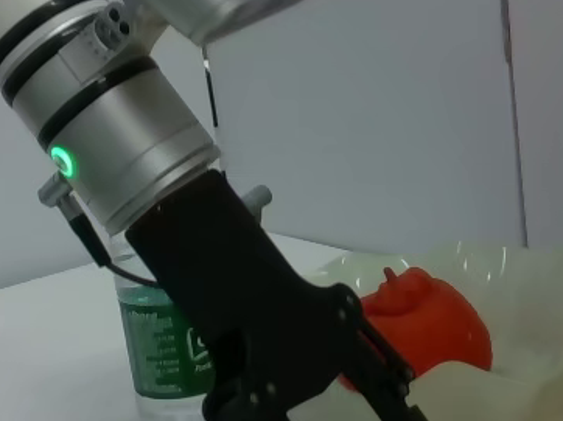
closest to cam between the spot at (501, 194) and the reddish orange seen at (423, 320)? Answer in a sentence.
The reddish orange seen at (423, 320) is closest.
closest to cam between the translucent plate seen at (524, 328) and the spot at (442, 104)? Answer in a sentence.
The translucent plate seen at (524, 328) is closest.
closest to cam between the spot at (465, 28) and the spot at (349, 72)? Answer in a sentence.
The spot at (465, 28) is closest.
What's the z-distance of the spot at (456, 238) from the camera? Answer in a sentence.
The spot at (456, 238) sits about 73.7 cm away.
What's the spatial distance between the reddish orange seen at (423, 320) and the translucent plate seen at (524, 328)? Tell me briefly.
Around 9.0 cm.
So how far away from us is the spot at (347, 24) in this picture? Tell me briefly.
Somewhere near 77.9 cm.
